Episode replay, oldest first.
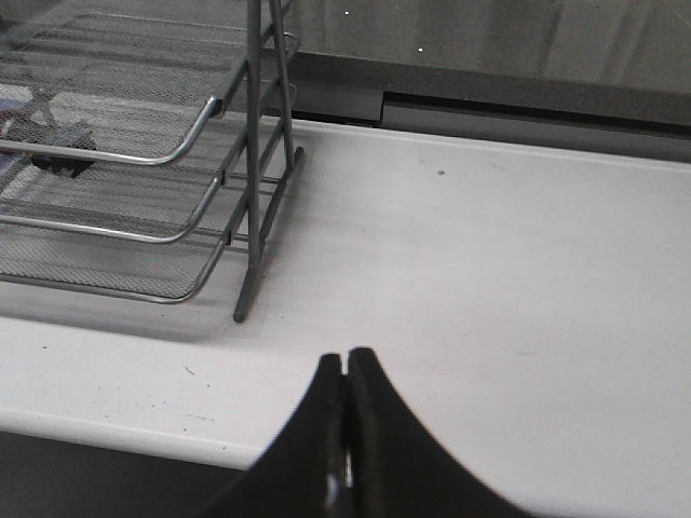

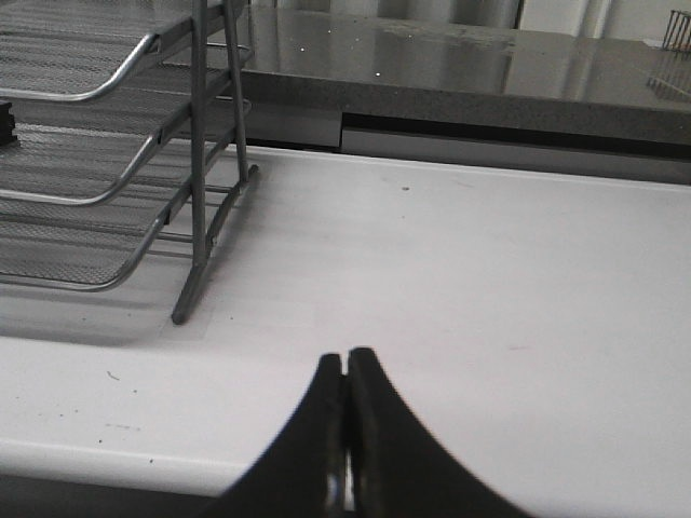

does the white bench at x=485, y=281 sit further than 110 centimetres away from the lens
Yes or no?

No.

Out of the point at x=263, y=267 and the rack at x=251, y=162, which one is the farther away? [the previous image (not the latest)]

The point at x=263, y=267.

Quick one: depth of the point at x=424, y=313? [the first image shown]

47.4 centimetres.

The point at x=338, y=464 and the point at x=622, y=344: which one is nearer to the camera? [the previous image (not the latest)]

The point at x=338, y=464.

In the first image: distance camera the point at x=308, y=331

45.1 centimetres.

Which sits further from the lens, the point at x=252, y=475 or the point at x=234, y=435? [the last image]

The point at x=234, y=435.

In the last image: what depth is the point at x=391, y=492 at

6.4 centimetres.

